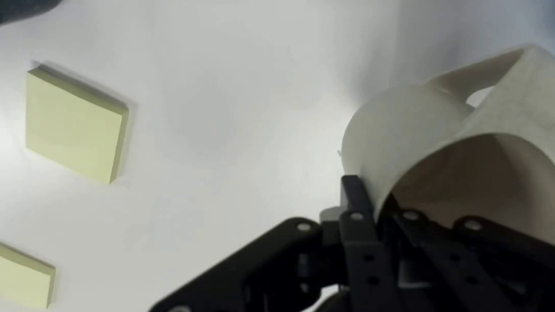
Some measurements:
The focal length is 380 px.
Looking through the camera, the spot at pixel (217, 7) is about 24 cm away.
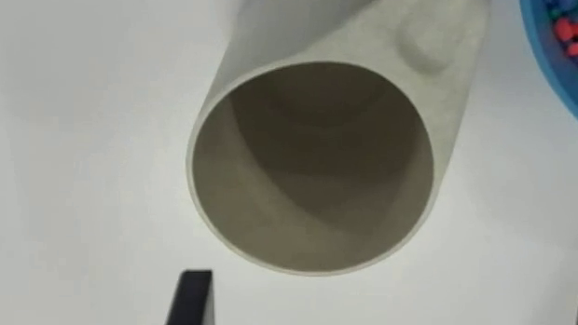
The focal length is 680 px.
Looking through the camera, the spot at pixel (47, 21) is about 30 cm away.
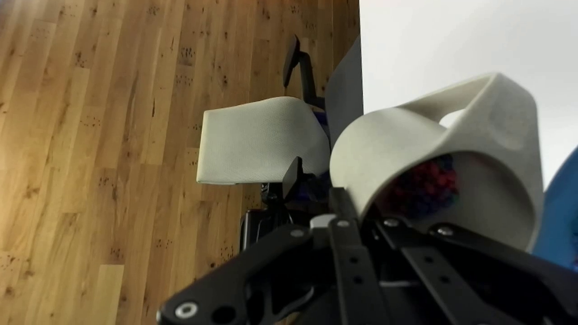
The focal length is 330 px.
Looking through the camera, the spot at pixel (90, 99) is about 213 cm away.
